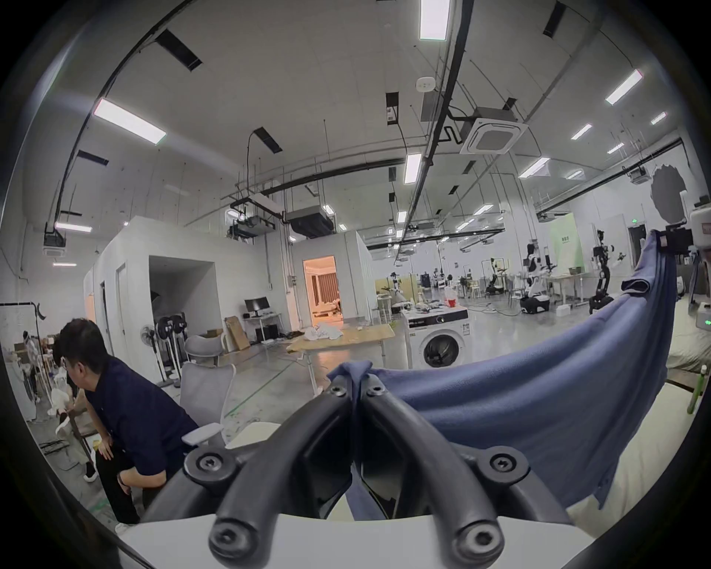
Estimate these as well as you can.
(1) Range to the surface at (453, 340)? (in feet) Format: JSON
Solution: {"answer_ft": 5.9}
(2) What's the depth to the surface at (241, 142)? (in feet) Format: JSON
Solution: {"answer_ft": 13.5}
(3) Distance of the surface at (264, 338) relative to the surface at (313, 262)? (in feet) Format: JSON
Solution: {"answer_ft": 10.6}
